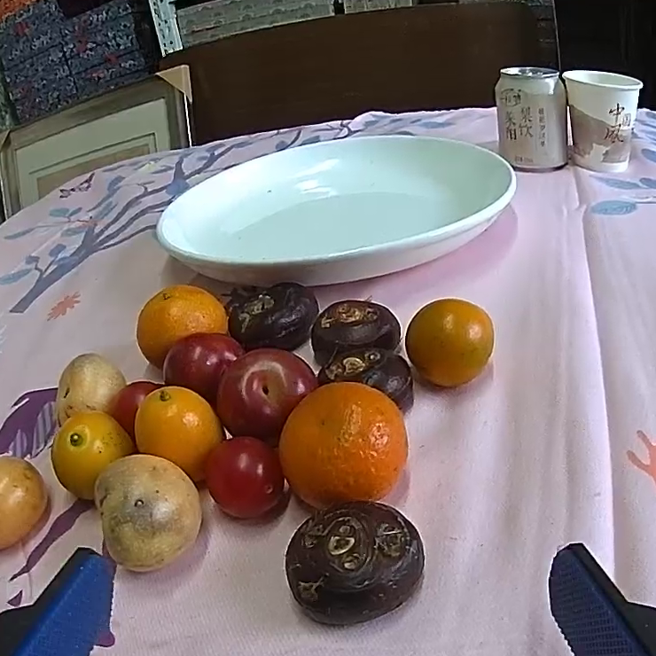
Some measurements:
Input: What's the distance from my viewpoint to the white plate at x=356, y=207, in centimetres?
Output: 40.2
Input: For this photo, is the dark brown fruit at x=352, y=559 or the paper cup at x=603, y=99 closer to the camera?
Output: dark brown fruit
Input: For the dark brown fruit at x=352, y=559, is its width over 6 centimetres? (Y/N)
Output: N.
